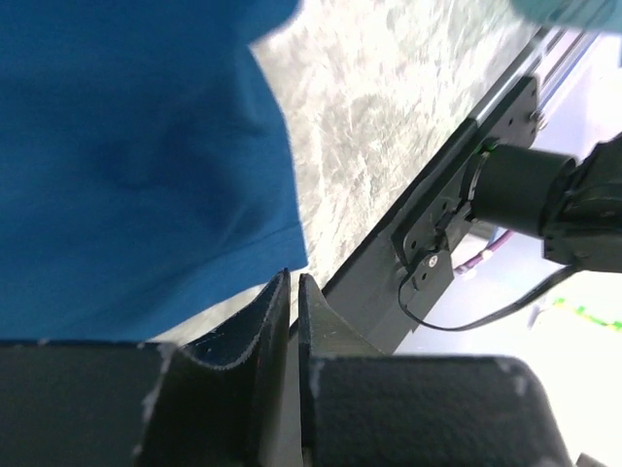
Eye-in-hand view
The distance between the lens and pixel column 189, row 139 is 0.14m.
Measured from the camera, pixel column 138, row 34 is 0.12m away.
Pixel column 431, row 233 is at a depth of 0.28m.
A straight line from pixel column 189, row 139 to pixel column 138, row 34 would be 0.04m long.
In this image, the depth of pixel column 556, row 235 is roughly 0.24m.
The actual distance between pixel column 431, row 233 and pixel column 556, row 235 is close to 0.08m.
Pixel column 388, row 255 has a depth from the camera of 0.27m.
